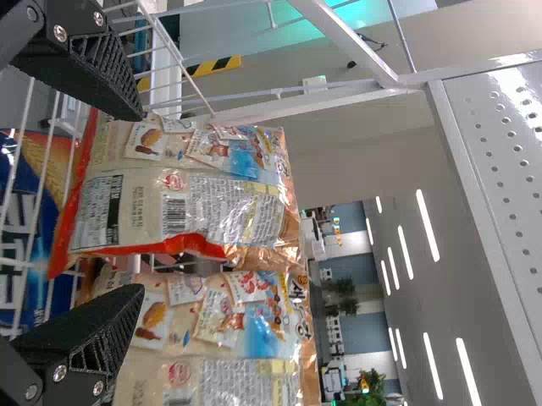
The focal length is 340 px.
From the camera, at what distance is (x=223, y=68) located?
6.032ft

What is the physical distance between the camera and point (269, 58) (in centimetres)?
179.7

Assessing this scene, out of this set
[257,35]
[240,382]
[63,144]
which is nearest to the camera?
[240,382]

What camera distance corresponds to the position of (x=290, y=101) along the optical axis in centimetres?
38.2

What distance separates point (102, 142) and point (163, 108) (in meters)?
1.203

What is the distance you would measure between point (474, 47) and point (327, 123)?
2.682ft

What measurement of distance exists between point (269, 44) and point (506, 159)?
169.4 cm

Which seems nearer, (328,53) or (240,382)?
(240,382)

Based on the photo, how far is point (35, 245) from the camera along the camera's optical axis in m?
0.279

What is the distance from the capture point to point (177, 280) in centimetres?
26.8

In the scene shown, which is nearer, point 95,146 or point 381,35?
point 95,146

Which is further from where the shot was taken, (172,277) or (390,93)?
(390,93)

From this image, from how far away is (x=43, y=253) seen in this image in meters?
0.282

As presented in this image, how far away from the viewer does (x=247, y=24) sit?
1837mm

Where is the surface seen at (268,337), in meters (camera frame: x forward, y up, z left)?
(0.263, -0.108, 0.005)

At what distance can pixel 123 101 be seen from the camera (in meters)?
0.153

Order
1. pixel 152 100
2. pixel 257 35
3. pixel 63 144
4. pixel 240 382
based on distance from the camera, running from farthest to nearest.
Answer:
1. pixel 257 35
2. pixel 152 100
3. pixel 63 144
4. pixel 240 382

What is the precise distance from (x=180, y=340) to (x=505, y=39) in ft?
6.512

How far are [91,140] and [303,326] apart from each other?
0.809 ft

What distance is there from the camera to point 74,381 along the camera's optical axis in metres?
0.093

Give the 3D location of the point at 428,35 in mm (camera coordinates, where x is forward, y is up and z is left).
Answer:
(1659, 832, -773)

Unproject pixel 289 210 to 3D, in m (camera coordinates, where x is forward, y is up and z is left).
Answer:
(0.311, -0.009, -0.013)

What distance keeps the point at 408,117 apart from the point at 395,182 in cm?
48.5
